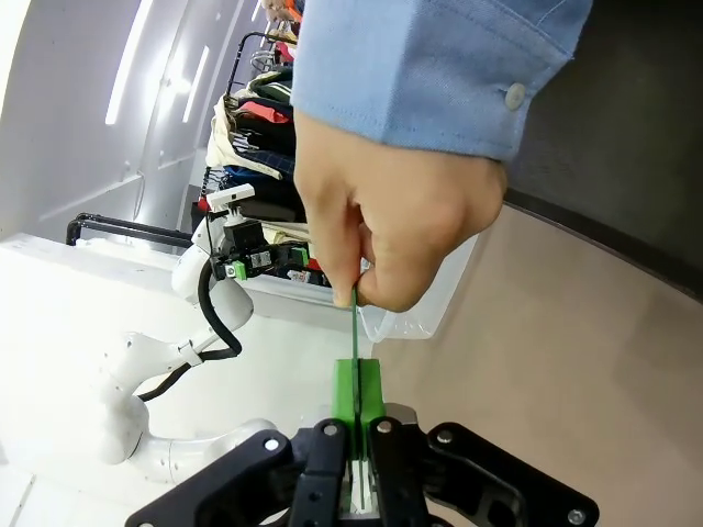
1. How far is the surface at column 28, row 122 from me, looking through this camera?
Estimated at 1.47 m.
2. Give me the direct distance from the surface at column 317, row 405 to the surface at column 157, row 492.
About 1.37 m apart.
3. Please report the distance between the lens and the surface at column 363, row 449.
Close to 0.11 m.
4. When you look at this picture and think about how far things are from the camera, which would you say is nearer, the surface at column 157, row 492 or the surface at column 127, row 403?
The surface at column 127, row 403.
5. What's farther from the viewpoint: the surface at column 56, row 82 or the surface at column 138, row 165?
The more distant is the surface at column 138, row 165.
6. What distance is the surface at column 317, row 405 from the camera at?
2.01 m.
